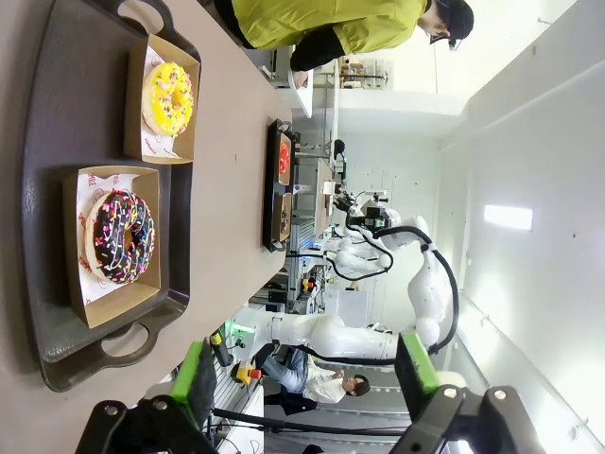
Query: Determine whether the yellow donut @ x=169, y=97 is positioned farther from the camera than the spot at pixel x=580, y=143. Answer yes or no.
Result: no
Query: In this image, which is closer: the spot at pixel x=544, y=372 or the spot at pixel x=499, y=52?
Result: the spot at pixel x=544, y=372
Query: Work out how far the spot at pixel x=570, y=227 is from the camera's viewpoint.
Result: 1.94 m
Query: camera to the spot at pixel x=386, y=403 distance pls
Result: 3.97 m
